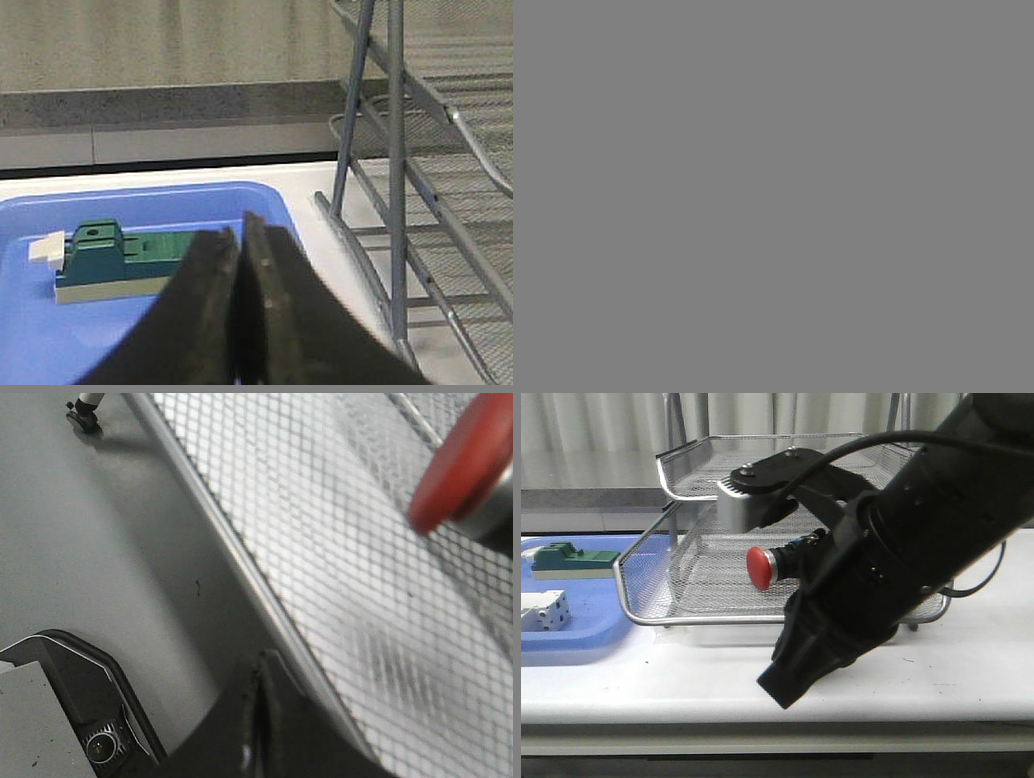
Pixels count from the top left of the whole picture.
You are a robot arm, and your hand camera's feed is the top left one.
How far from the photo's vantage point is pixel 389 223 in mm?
474

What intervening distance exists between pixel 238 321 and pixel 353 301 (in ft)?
1.500

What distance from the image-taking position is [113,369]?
78 mm

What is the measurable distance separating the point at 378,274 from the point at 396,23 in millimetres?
201

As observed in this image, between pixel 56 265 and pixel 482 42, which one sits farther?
pixel 482 42

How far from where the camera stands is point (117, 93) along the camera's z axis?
69.4 cm

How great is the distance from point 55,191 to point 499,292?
466mm

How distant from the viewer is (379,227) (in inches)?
24.47

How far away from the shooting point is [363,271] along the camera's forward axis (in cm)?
55.5

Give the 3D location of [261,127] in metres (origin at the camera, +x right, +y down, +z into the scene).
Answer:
(0.005, -0.069, 0.741)

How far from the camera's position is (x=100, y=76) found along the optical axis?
2.382 ft

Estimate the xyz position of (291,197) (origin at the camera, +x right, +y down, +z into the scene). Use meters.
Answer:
(0.034, 0.005, 0.694)

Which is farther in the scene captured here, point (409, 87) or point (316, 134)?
point (316, 134)

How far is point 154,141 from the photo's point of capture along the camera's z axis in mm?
732

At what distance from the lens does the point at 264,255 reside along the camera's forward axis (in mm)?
106

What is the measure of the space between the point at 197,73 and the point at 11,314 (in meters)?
0.326

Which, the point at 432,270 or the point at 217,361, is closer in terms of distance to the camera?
the point at 217,361

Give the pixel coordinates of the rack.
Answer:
(466, 159)
